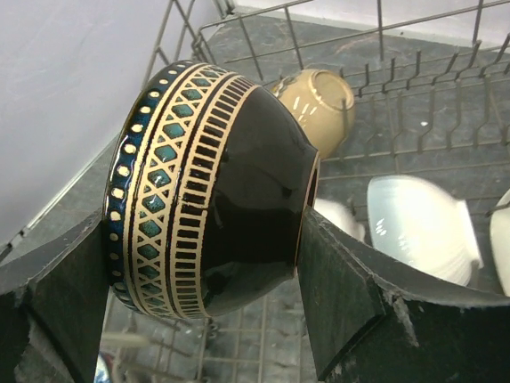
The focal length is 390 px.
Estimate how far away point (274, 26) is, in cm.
75.1
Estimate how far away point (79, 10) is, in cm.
67.8
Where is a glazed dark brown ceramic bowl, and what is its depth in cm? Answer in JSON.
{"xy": [210, 191], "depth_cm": 11.5}
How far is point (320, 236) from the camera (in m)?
0.109
